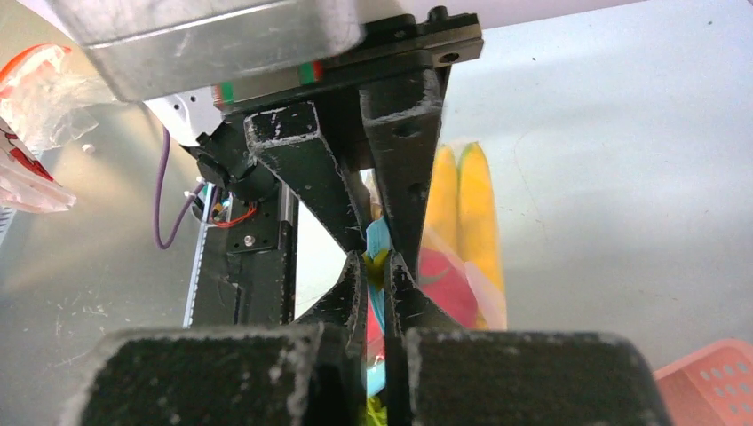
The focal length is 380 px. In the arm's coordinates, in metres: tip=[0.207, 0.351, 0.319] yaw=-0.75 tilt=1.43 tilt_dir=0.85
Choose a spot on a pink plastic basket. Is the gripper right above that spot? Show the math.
Pink plastic basket: pixel (704, 382)
Where the gripper would land: (421, 375)
Gap right in the picture ≈ 0.260 m
Gap up in the picture ≈ -0.013 m
Picture right, in the arm's axes = (cos(yaw), sin(yaw)) = (cos(-0.75), sin(-0.75)) = (0.732, -0.682)
Picture up, in the arm's axes = (-sin(yaw), cos(yaw)) = (0.682, 0.732)
Move = gap right · picture right + gap up · picture up = 0.260 · (0.732, -0.682) + (-0.013) · (0.682, 0.732) = (0.181, -0.187) m
New position = tip + move = (0.207, 0.351) + (0.181, -0.187) = (0.388, 0.164) m
Distance to move = √(0.181² + (-0.187)²) = 0.260 m
Lined up (within 0.02 m)? 0.260 ≥ 0.02, so no
